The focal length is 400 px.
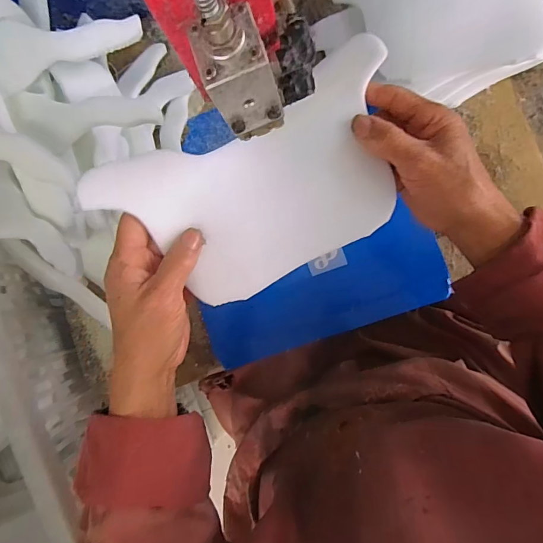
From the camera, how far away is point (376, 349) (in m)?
0.590

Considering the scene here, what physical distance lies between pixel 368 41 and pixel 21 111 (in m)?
0.332

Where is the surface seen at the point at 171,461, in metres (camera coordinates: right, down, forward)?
(-0.075, 0.143, 0.302)

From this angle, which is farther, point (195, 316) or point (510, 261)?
point (195, 316)

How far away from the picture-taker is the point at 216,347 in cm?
50.7

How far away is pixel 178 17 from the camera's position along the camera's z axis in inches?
7.55

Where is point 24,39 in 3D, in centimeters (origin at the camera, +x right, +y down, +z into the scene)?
(-24.0, -22.6, 39.1)

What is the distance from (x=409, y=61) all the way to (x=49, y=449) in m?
0.573

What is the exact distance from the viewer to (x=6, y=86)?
1.275ft

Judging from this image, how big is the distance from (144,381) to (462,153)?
0.933ft

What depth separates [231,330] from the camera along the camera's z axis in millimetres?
518

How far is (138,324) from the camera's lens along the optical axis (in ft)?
0.933

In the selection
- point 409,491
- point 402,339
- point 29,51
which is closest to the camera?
point 409,491

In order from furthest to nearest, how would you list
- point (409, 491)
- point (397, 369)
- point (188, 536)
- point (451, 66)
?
point (397, 369)
point (451, 66)
point (188, 536)
point (409, 491)

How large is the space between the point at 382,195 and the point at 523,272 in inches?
4.63

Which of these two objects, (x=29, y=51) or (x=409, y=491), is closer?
(x=409, y=491)

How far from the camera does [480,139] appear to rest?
488 millimetres

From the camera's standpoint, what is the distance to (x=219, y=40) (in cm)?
18.8

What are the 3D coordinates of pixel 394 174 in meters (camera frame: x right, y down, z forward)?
(0.098, -0.077, 0.320)

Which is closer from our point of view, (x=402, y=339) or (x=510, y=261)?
(x=510, y=261)

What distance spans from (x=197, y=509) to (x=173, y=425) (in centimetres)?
8.3

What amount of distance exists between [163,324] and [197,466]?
0.425 feet

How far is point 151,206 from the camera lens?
31.1 centimetres
